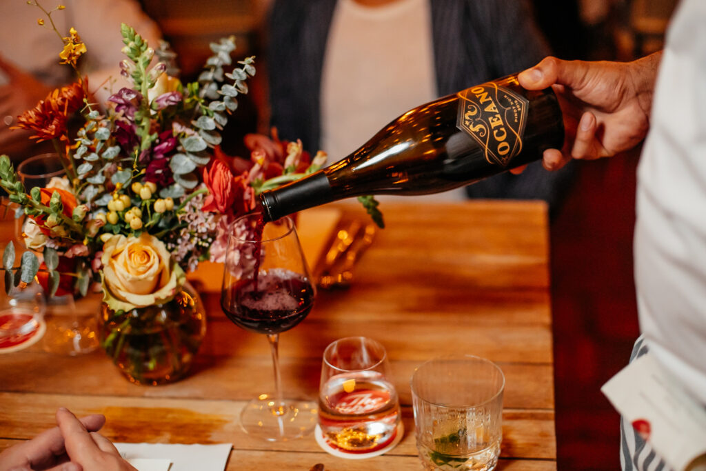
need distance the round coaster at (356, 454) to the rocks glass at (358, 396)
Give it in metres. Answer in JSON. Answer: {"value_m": 0.053}
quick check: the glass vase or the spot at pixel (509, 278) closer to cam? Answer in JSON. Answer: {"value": "glass vase"}
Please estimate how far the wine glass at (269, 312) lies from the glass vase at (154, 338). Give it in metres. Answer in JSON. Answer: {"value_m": 0.148}
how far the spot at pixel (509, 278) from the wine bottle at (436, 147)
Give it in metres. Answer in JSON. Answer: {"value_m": 0.255}
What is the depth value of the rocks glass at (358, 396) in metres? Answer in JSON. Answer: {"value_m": 0.874}
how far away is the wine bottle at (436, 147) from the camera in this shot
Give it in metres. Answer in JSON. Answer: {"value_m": 0.965}
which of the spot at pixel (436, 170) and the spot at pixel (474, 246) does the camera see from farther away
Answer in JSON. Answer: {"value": "spot at pixel (474, 246)"}
